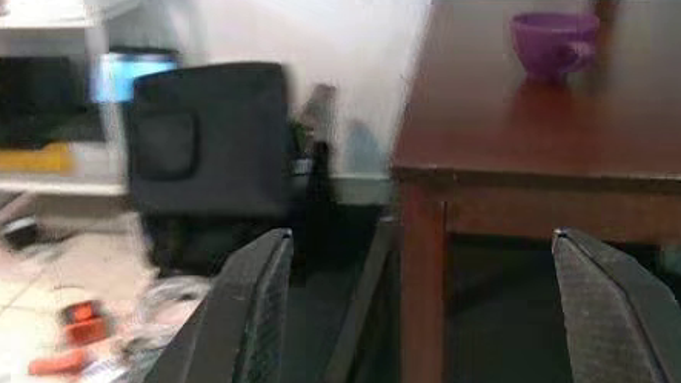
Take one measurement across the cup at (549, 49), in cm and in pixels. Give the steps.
Physical span ≈ 7.9 cm
Edge pixels: (514, 49), (595, 49)
Apparent span = 595 - 514 = 81 px
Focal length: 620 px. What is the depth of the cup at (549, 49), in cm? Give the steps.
Distance = focal length × physical span / apparent span = 620 × 7.9 / 81 = 60.5 cm
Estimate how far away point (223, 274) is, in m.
0.09
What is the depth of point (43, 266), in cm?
144.6
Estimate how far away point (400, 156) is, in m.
0.51
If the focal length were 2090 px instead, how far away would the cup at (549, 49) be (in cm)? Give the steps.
Distance = focal length × physical span / apparent span = 2090 × 7.9 / 81 = 203.8 cm
